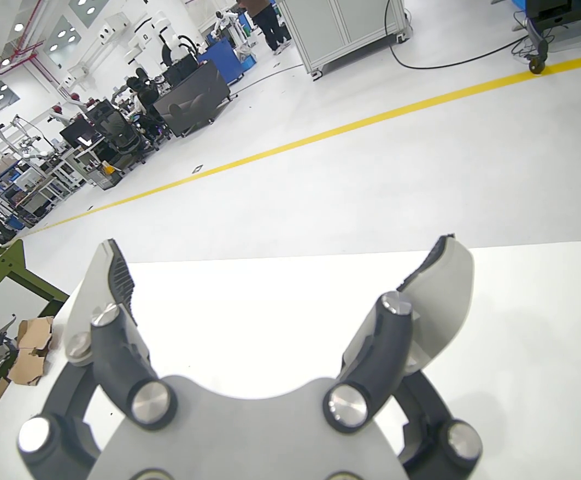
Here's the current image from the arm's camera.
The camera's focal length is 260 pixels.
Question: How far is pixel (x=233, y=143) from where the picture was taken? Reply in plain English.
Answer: From the lens, pixel (x=233, y=143) is about 259 cm away.

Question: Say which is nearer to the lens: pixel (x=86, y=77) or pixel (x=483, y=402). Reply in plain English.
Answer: Looking at pixel (x=86, y=77) and pixel (x=483, y=402), what sits nearer the lens is pixel (x=483, y=402).

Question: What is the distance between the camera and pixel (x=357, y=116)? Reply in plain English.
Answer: From the lens, pixel (x=357, y=116) is about 182 cm away.

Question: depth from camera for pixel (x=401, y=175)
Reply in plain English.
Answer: Pixel (x=401, y=175) lies at roughly 126 cm from the camera.

